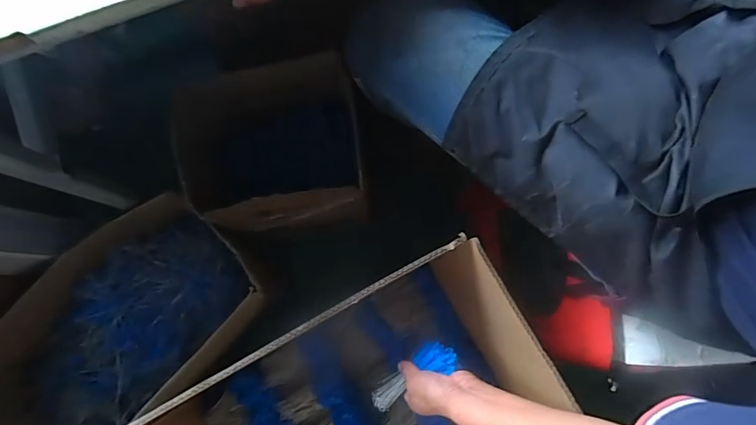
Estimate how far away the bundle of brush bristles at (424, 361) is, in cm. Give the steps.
Edges: (372, 397), (453, 349)
Actual size ≈ 14.0 cm
Apparent size = sqrt((453 - 372)^2 + (397 - 349)^2) = 94 px
Focal length ≈ 420 px
Distance from the camera = focal length * actual size / apparent size = 420 * 14.0 / 94 = 62.6 cm
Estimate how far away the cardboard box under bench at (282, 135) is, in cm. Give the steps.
Edges: (178, 173), (362, 135)
Actual size ≈ 32.5 cm
Apparent size = sqrt((362 - 178)^2 + (173 - 135)^2) = 188 px
Distance from the camera = focal length * actual size / apparent size = 420 * 32.5 / 188 = 72.6 cm
